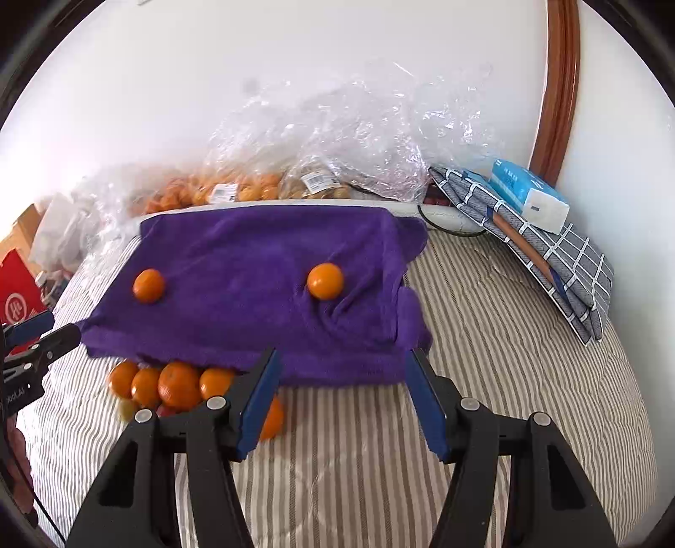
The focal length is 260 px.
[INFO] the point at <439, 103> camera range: 351 millimetres
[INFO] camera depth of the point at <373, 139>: 335 millimetres
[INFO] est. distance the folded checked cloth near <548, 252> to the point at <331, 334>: 259 millimetres
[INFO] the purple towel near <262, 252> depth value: 297 millimetres
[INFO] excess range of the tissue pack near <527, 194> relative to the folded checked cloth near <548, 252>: 56 millimetres
